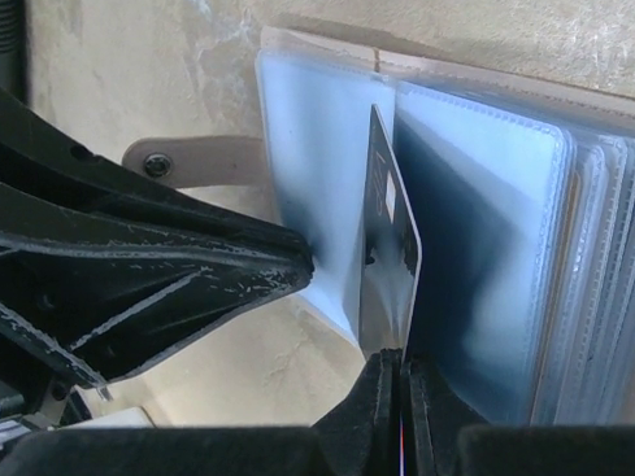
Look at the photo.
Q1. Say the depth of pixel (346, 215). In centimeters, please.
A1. Around 17.7 cm.

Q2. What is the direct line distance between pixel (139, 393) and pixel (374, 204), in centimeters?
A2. Close to 37.0 cm.

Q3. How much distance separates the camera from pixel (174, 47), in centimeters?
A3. Depth: 27.0 cm.

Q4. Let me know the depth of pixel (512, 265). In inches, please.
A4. Estimated at 4.5 in.

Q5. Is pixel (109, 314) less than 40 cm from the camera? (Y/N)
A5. Y.

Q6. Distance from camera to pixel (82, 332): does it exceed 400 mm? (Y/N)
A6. N.

